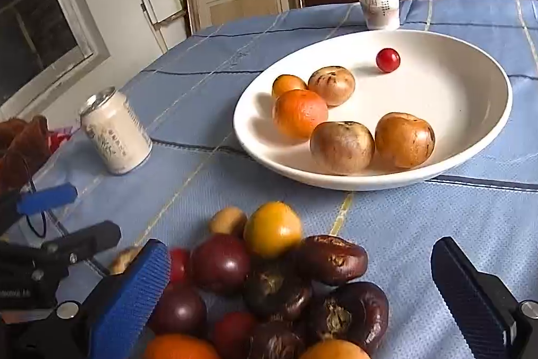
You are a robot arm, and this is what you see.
**If you ran np.fliplr on the photo, which side would the plate at pixel (448, 83) appear on, left or right?**
left

**Imagine wiping the image blank with a sideways stroke beginning at the right border. Does the plate at pixel (448, 83) vanish ahead of the centre point?**
yes

